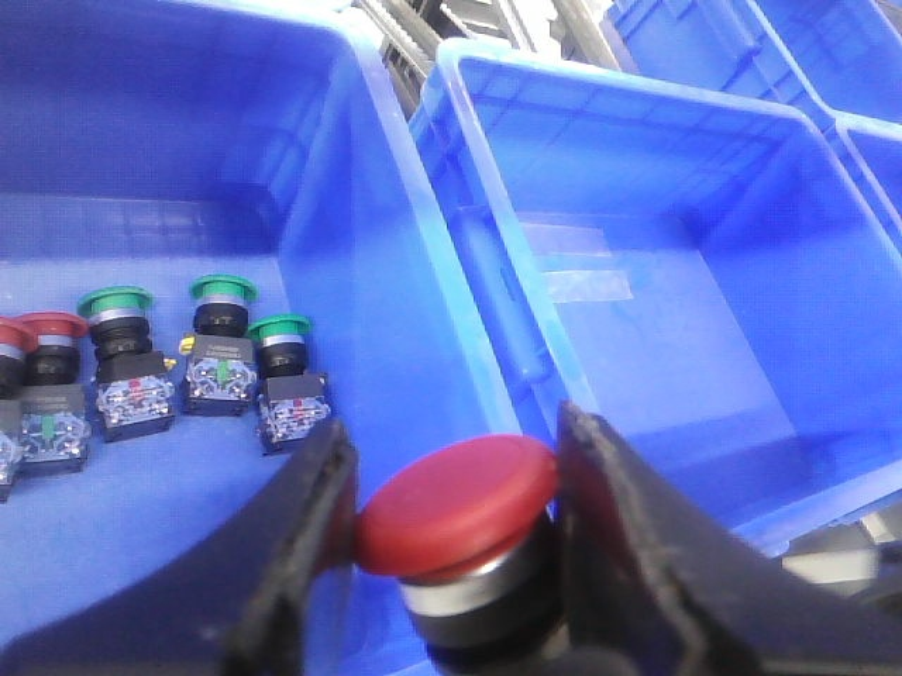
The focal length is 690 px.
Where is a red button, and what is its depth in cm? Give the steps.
Position in the image: (468, 500)
Endpoints: (357, 552), (554, 468)
Span in pixels = √((554 − 357)² + (552 − 468)²) = 214 px
Physical span ≈ 3.0 cm
Distance = focal length × physical span / span in pixels = 690 × 3.0 / 214 = 9.7 cm
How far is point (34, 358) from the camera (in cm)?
33.8
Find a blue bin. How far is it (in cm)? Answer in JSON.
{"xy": [183, 140], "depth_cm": 40.8}
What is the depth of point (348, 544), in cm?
9.3
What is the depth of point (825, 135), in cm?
68.7
